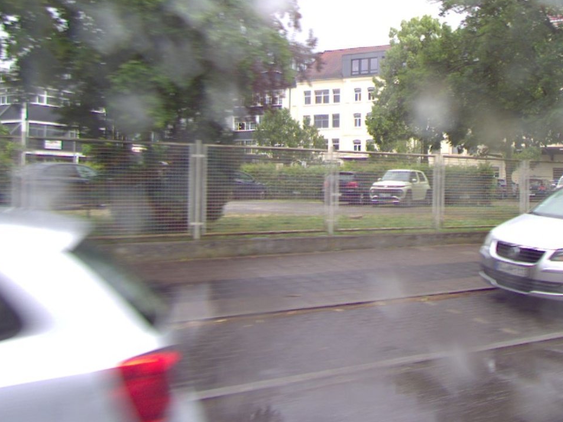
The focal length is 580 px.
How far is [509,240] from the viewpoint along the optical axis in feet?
22.4

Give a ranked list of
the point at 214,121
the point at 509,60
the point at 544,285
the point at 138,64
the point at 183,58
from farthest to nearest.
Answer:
the point at 509,60 > the point at 214,121 > the point at 183,58 > the point at 138,64 > the point at 544,285

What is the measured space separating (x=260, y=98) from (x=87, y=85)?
3462 millimetres

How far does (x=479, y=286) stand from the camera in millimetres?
7088

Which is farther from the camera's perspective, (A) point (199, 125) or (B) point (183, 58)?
(A) point (199, 125)

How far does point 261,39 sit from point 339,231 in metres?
3.64

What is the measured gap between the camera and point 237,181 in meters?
10.3

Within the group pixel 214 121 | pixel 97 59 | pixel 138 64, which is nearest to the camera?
pixel 138 64

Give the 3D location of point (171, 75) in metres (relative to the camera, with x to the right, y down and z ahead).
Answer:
(-1.72, -2.07, 9.39)

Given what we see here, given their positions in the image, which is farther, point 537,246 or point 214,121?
point 214,121

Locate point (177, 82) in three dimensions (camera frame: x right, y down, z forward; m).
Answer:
(-1.69, -2.04, 9.71)

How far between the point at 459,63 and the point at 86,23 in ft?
45.9

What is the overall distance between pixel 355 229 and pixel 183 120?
386 centimetres

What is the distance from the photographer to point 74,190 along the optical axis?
924 cm

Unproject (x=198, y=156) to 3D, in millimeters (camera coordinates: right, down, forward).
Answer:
(-1366, -882, 9918)

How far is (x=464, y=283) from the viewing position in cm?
755

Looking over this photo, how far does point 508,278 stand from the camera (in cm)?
684

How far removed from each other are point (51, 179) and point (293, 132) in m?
59.4

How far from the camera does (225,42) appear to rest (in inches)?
381

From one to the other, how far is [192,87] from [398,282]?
4.64 m

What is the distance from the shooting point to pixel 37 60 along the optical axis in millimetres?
11038

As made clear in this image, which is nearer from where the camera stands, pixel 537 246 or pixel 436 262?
pixel 537 246

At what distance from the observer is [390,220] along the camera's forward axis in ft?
43.3
